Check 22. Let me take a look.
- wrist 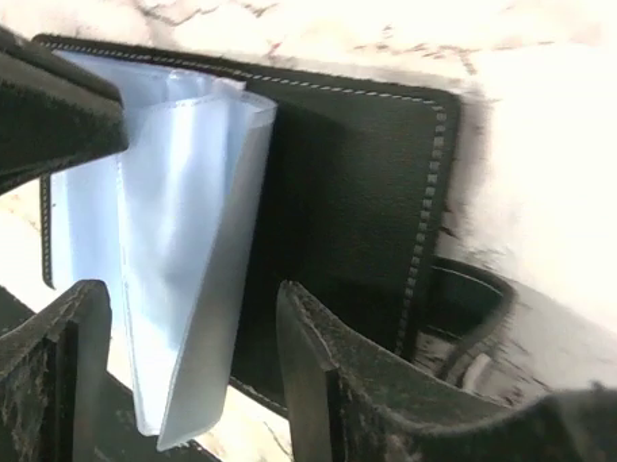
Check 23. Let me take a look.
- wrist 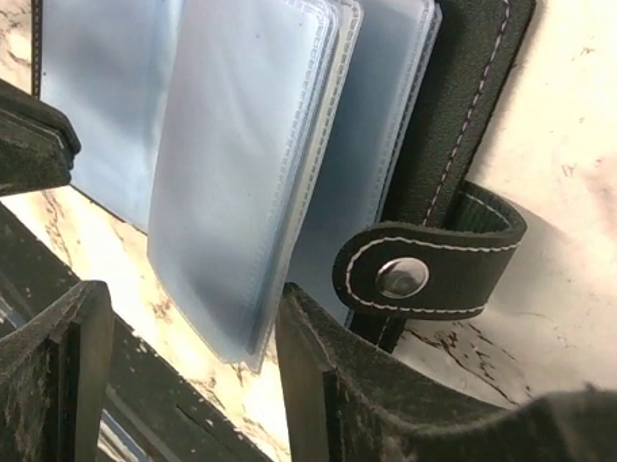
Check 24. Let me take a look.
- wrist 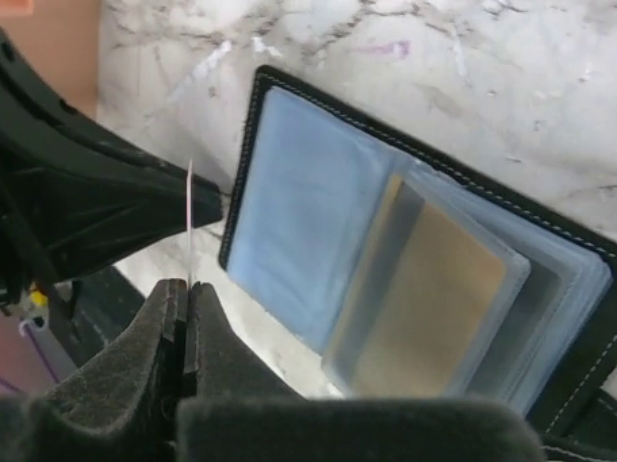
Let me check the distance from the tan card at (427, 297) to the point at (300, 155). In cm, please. The actual distance between the tan card at (427, 297) and the point at (300, 155) is close to 7.6 cm.
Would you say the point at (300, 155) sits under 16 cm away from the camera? No.
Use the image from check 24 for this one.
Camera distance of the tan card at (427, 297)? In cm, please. Relative to the camera, the tan card at (427, 297) sits at a depth of 19.3 cm.
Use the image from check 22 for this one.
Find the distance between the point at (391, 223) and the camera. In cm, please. The point at (391, 223) appears at a camera distance of 14.9 cm.
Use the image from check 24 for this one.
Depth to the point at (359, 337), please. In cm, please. The z-distance from the camera to the point at (359, 337) is 22.5 cm.
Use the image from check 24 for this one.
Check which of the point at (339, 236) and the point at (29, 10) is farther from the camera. Between the point at (339, 236) and the point at (29, 10), the object deeper in the scene is the point at (29, 10).
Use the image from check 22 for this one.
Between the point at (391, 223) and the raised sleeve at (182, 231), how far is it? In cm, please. As the crow flies, the raised sleeve at (182, 231) to the point at (391, 223) is 5.4 cm.
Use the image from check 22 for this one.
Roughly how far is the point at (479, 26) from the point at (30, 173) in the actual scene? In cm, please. In the real scene, the point at (479, 26) and the point at (30, 173) are separated by 11.6 cm, point to point.
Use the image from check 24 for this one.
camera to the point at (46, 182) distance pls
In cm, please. The range from the camera to the point at (46, 182) is 21.4 cm.
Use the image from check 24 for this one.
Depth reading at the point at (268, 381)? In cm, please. From the lens, the point at (268, 381) is about 8.4 cm away.
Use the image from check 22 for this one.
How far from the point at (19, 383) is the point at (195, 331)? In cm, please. Between the point at (195, 331) and the point at (19, 383), the distance is 8.3 cm.
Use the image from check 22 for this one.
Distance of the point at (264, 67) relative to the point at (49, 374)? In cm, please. As the crow flies, the point at (49, 374) to the point at (264, 67) is 10.4 cm.
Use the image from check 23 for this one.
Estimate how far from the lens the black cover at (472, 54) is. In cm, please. From where the picture was taken, the black cover at (472, 54) is about 12.2 cm away.
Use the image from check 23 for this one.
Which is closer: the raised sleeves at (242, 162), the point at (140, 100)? The raised sleeves at (242, 162) and the point at (140, 100) differ in depth, and the closer of them is the raised sleeves at (242, 162).
